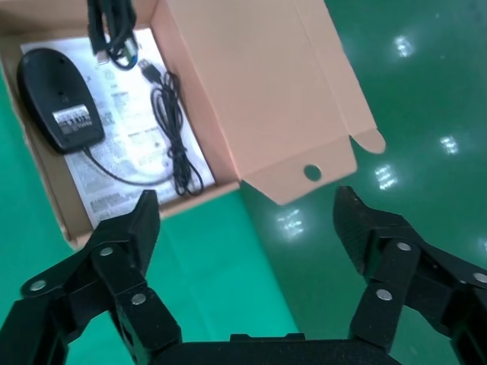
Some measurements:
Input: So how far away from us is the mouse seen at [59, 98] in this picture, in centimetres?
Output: Somewhere near 33 cm.
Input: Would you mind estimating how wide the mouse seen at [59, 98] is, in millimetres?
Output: Somewhere near 62 mm.
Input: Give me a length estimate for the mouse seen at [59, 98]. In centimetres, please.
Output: Probably 11 cm.
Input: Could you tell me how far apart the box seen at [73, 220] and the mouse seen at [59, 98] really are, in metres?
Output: My estimate is 0.12 m.
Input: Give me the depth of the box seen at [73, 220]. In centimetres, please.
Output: Close to 34 cm.
